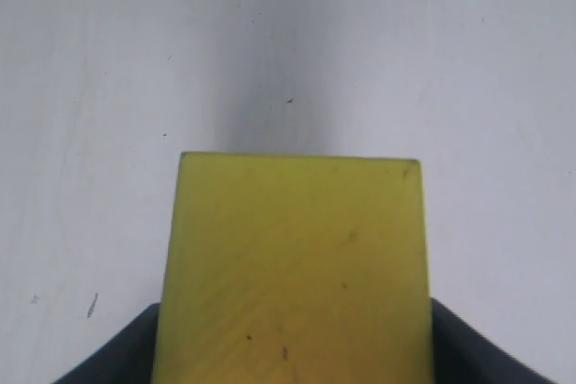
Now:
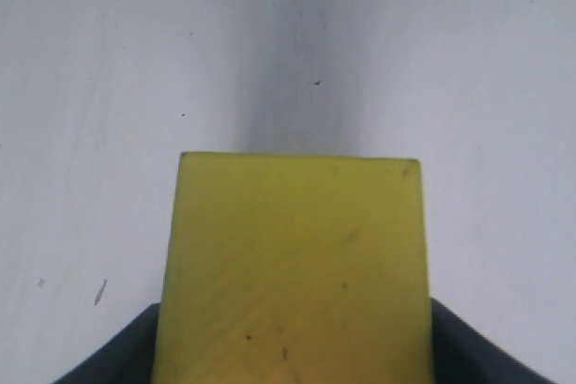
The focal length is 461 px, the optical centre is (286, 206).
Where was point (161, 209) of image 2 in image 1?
[148, 224]
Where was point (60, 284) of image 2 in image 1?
[54, 300]
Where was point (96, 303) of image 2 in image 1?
[89, 316]
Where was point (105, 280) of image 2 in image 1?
[97, 293]
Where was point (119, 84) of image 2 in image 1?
[102, 106]
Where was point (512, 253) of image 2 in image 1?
[471, 252]
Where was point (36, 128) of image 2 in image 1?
[23, 151]
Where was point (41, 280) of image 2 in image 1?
[35, 296]
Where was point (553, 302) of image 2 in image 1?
[509, 295]
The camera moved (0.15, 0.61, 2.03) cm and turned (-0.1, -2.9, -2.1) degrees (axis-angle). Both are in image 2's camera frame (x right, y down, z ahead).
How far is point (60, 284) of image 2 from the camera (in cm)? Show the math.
Same point in image 1: (54, 300)
Lens distortion: small
With the camera's turn undone = (54, 300) rotated by (0.1, 2.9, 2.1) degrees = (79, 289)
Disparity in x = 79 - 60 = 19 px
Pixels from centre = 79 - 286 = -207 px
Depth = (focal length * move right - pixels from centre * move ahead) / disparity = (461 * 0.15 - (-207) * 2.03) / 19 = (69.15 - (-420.21)) / 19 = 489.36 / 19 = 25.8 cm
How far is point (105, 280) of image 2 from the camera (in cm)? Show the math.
Same point in image 1: (97, 293)
Lens distortion: small
With the camera's turn undone = (97, 293) rotated by (0.1, 2.9, 2.1) degrees = (121, 284)
Disparity in x = 121 - 105 = 16 px
Pixels from centre = 121 - 286 = -165 px
Depth = (focal length * move right - pixels from centre * move ahead) / disparity = (461 * 0.15 - (-165) * 2.03) / 16 = (69.15 - (-334.95)) / 16 = 404.1 / 16 = 25.3 cm
